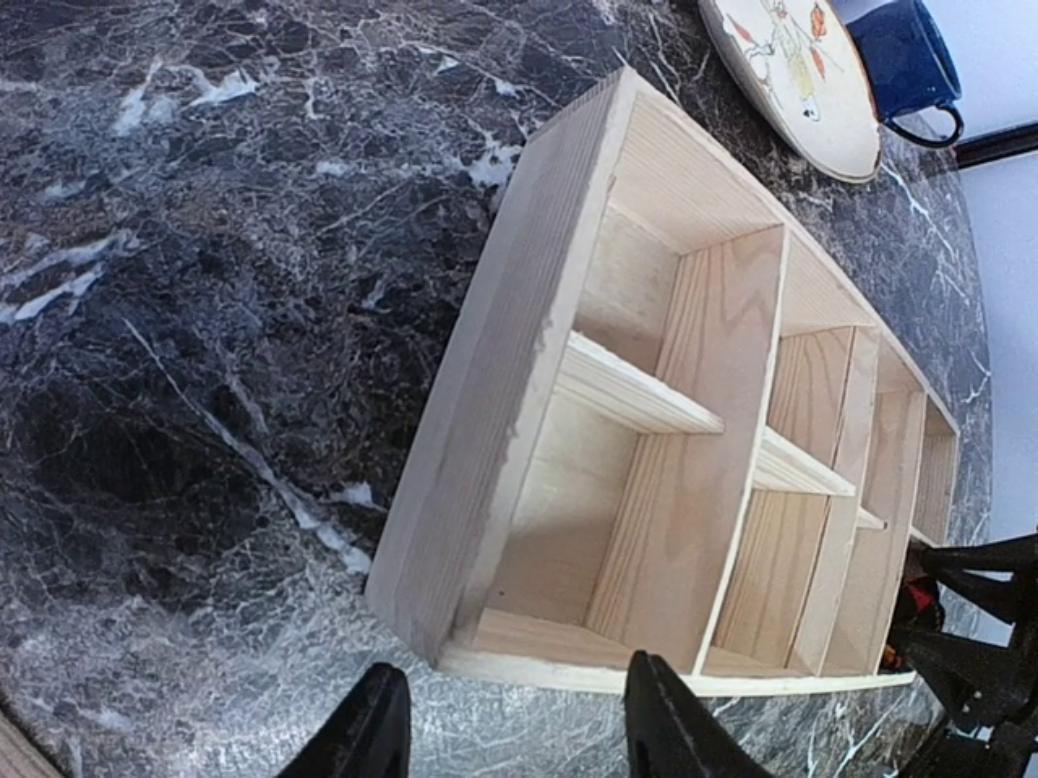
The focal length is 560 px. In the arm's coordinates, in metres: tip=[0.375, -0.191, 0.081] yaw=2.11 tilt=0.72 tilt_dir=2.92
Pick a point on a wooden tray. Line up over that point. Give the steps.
Wooden tray: at (719, 495)
Where the gripper would land: (482, 662)
Gap right in the picture ~ 0.081 m
Gap up in the picture ~ 0.028 m
Picture right, in the arm's axes = (cos(yaw), sin(yaw)) = (cos(2.11), sin(2.11)) = (-0.513, 0.858)
Picture up, in the arm's axes = (-sin(yaw), cos(yaw)) = (-0.858, -0.513)
Move = gap right * picture right + gap up * picture up = 0.081 * (-0.513, 0.858) + 0.028 * (-0.858, -0.513) = (-0.066, 0.055) m
New position = tip + move = (0.375, -0.191) + (-0.066, 0.055) = (0.309, -0.136) m
Distance to move = sqrt((-0.066)**2 + 0.055**2) = 0.086 m
Already lined up (within 0.02 m)? 0.086 >= 0.02, so no
